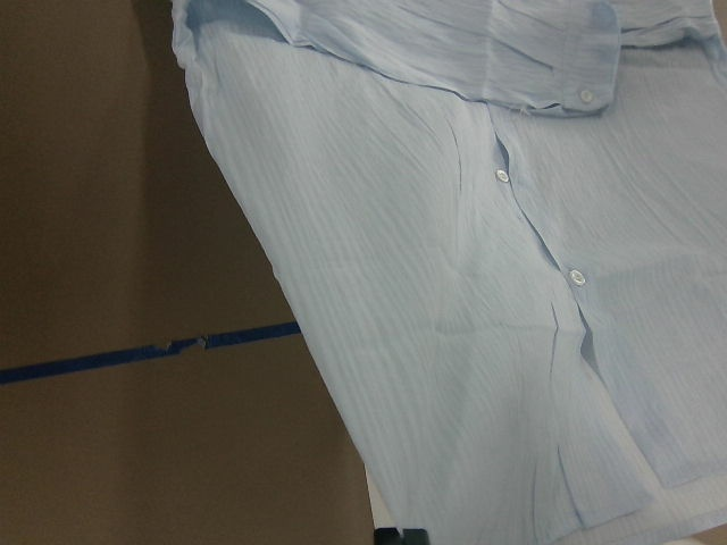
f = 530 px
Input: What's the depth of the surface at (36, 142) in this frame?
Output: 0.368 metres, roughly.
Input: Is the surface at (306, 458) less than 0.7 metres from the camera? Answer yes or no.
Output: yes
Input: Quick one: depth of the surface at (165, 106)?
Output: The camera is 0.392 metres from the surface at (165, 106).
